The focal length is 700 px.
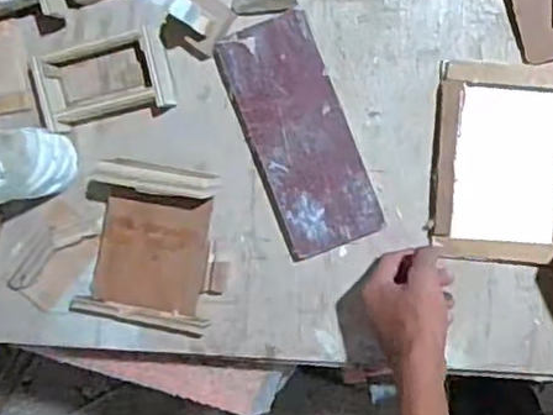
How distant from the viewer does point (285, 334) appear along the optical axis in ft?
2.338

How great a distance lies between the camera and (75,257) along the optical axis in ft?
2.431

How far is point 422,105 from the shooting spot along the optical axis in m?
0.656

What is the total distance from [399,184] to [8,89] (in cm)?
40.1

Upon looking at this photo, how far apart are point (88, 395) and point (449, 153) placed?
1.206 m

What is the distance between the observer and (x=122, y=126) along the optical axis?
72.8 cm

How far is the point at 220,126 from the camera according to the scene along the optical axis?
705 mm

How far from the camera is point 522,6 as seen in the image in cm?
61.0

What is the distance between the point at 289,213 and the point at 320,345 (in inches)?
5.33

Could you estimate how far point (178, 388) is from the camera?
842 mm

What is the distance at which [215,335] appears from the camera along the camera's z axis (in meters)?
0.725

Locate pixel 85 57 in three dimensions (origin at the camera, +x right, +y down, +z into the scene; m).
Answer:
(-0.180, -0.147, 0.721)

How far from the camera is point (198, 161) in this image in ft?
2.346

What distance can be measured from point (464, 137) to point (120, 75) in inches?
13.55

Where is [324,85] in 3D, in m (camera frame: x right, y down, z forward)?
(0.046, -0.115, 0.658)

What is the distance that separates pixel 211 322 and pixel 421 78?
0.313 meters

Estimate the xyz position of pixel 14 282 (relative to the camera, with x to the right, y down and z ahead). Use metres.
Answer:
(-0.248, 0.070, 0.757)

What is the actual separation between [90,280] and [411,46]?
391mm
